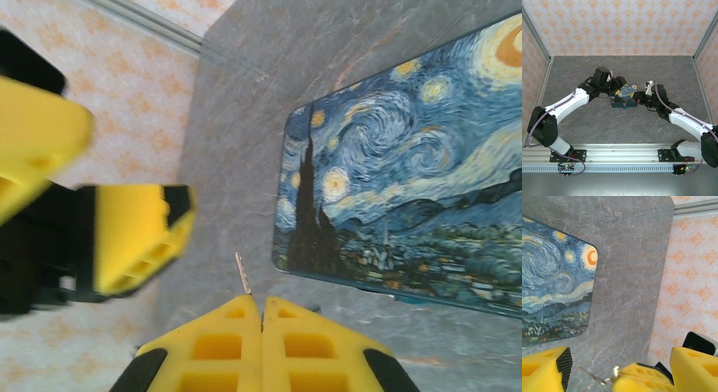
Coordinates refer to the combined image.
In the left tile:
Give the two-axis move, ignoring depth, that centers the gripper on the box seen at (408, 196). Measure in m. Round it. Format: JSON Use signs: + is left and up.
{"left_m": -0.07, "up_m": 0.00}
